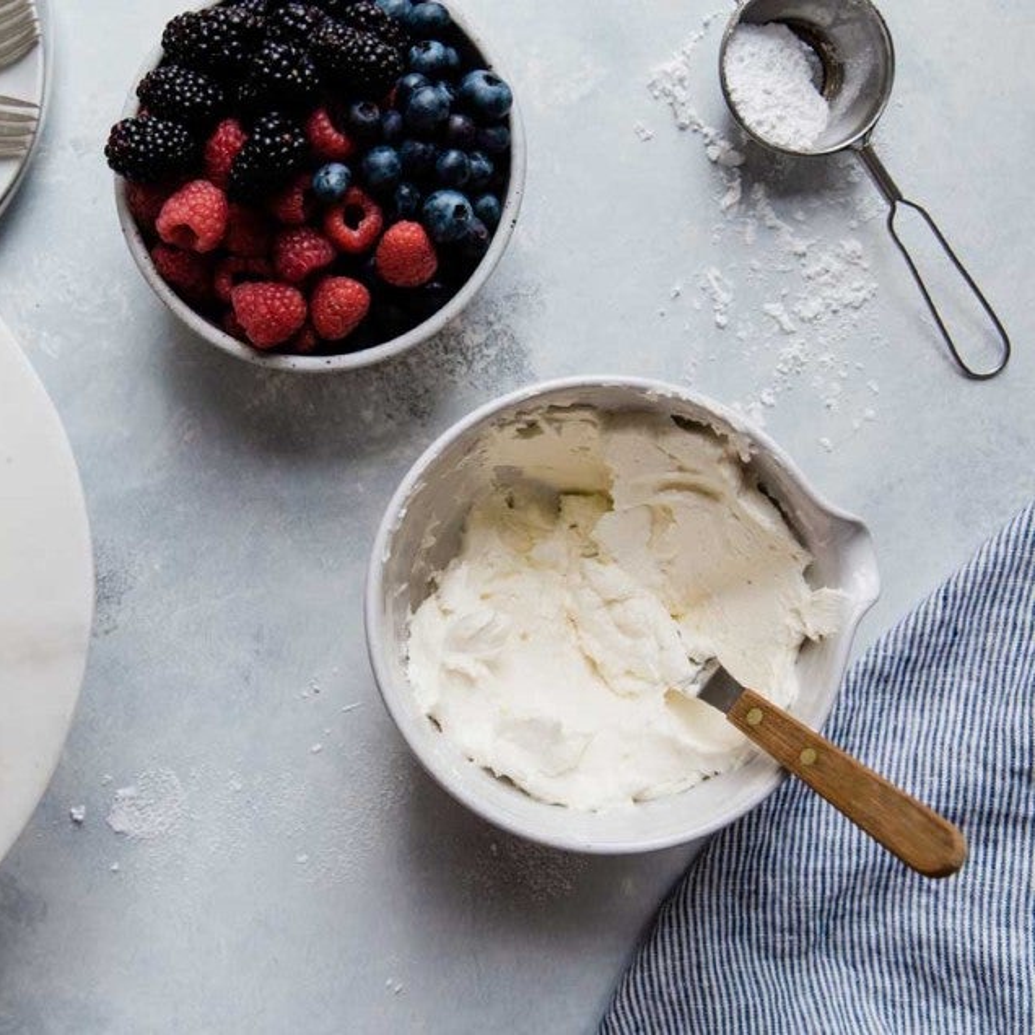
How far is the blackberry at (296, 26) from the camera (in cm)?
78.3
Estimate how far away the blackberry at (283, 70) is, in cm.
77.1
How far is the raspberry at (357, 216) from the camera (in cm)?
78.4
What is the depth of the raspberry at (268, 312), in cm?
78.1
